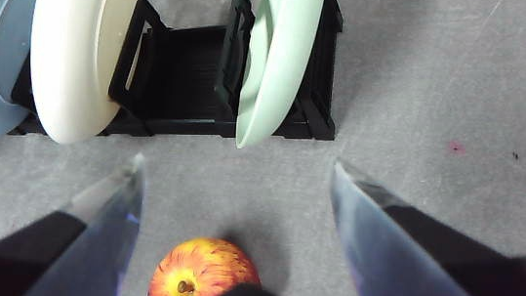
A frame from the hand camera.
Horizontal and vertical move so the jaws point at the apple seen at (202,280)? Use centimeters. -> Left 2.3cm and down 14.3cm
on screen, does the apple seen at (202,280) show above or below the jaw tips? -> Below
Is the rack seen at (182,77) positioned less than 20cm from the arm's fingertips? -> Nope
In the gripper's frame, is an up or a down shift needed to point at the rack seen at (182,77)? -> Down
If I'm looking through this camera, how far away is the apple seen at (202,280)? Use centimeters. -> 27.9cm
